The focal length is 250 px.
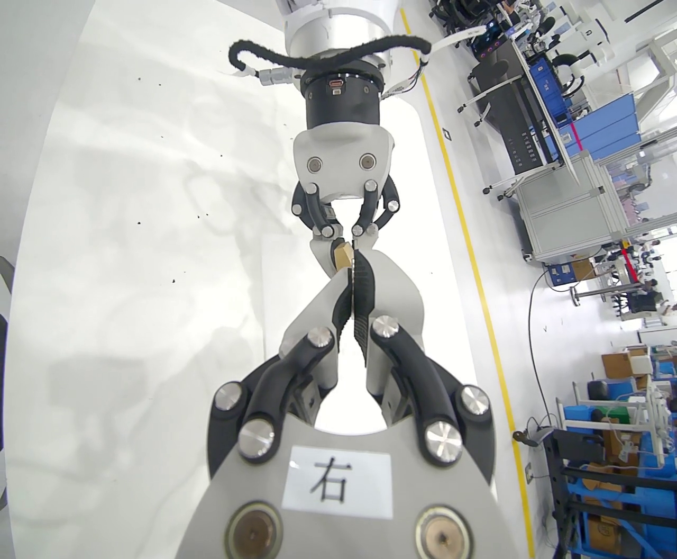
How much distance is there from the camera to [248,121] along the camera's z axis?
34.3 centimetres

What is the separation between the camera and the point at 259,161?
33.6cm

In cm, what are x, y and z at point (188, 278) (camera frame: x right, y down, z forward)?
(-15.8, 1.2, 25.4)

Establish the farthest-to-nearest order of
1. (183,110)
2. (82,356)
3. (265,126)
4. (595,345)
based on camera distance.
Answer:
(595,345) → (265,126) → (183,110) → (82,356)

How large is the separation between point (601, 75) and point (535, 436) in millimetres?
7276

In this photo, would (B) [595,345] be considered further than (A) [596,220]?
Yes

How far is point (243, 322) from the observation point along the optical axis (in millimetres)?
270

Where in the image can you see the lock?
(343,255)

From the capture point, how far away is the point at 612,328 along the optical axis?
161.40 inches

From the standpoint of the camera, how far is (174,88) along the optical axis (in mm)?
299

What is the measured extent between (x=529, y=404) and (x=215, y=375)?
250.3 centimetres

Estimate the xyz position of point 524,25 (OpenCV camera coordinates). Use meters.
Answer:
(2.896, -3.848, 3.609)

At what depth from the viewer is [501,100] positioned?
2.513 metres

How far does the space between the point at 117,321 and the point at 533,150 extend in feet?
10.016

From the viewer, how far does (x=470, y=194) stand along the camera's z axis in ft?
7.453

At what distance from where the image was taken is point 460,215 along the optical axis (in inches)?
81.10

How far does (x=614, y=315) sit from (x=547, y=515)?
4.637 metres

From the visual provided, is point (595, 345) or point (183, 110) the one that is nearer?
point (183, 110)
